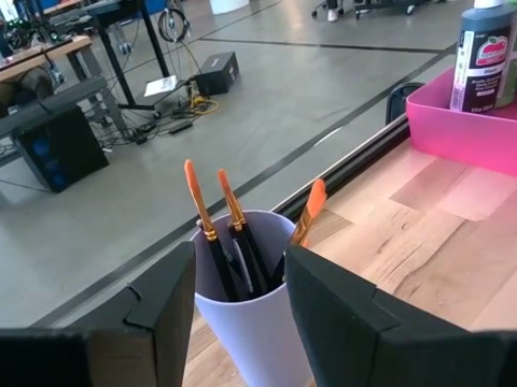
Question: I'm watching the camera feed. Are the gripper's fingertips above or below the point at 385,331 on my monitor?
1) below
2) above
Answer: 2

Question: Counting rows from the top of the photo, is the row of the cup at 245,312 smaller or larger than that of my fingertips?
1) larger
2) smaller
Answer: 1

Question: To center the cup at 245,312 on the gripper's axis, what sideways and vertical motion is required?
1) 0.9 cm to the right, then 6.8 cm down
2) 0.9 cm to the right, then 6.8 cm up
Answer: 1

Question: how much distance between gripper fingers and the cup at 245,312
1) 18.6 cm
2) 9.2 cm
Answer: 2

